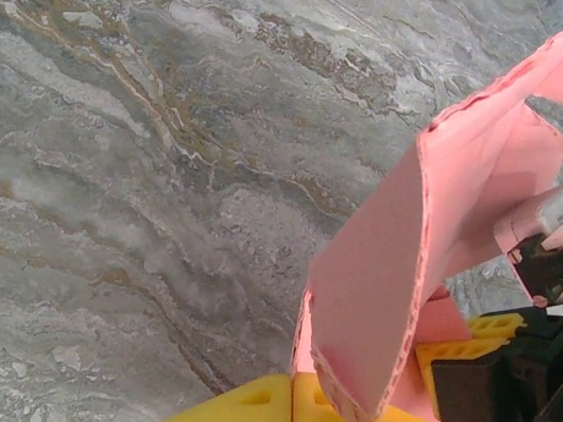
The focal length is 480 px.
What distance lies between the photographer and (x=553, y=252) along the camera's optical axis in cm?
17.7

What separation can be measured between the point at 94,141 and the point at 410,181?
0.537 ft

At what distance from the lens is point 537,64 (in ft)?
0.349

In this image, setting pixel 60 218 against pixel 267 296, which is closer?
pixel 60 218

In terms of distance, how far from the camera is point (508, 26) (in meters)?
0.519

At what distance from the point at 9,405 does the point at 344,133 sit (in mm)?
223

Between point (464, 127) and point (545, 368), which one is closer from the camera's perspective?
point (464, 127)

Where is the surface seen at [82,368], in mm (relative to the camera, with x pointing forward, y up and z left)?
(170, -57, 71)

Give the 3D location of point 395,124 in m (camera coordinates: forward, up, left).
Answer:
(0.335, 0.060, -0.079)

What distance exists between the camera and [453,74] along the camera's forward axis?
1.342ft

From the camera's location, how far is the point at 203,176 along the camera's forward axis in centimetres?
22.6

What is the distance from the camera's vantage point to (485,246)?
7.59 inches

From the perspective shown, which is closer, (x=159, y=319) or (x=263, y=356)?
(x=159, y=319)

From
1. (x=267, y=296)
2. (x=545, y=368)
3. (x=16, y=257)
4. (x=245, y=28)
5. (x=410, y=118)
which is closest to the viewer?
(x=16, y=257)

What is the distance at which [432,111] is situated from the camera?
37.0 centimetres

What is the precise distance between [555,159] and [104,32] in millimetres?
195

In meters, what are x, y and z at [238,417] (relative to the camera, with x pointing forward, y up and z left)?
(0.072, -0.031, 0.007)

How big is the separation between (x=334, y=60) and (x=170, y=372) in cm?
21.9

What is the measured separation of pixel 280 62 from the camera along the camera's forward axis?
281 mm

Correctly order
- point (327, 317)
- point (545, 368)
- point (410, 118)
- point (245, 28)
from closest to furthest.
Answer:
point (327, 317) → point (545, 368) → point (245, 28) → point (410, 118)

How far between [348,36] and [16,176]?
0.236 metres

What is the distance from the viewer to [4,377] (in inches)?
6.12
